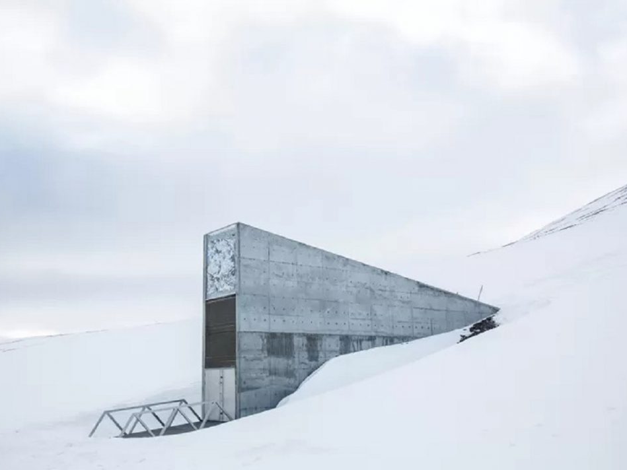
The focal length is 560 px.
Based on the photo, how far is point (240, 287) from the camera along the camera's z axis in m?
15.9

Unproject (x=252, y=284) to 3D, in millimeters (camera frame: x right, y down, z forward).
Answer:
(-1783, 1430, 16195)

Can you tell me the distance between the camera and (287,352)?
16.6 meters

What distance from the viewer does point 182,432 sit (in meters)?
14.7

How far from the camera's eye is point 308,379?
54.9ft

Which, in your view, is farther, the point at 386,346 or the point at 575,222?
the point at 575,222

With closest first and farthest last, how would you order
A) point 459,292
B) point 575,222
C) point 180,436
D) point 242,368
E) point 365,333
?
point 180,436, point 242,368, point 365,333, point 459,292, point 575,222

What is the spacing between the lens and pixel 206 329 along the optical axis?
17.2 m

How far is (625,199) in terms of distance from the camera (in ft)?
167

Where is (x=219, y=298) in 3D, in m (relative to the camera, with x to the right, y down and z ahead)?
(-2.82, 1.90, 16.74)

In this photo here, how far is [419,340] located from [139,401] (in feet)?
35.5

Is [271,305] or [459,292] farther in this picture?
[459,292]

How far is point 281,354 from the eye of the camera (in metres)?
16.4

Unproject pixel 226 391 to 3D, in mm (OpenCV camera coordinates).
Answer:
(-2442, 4426, 15740)

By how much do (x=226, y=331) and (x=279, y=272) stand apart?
2.34 meters

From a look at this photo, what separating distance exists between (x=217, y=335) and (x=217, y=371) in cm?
108

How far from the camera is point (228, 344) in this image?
1605 centimetres

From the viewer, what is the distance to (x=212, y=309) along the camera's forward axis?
17099 millimetres

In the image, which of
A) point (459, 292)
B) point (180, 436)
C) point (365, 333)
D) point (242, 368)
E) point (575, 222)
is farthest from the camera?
point (575, 222)

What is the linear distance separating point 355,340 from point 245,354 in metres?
4.25

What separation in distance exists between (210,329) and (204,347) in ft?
1.98

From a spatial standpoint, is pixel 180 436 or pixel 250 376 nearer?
pixel 180 436

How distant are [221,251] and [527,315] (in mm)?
8912
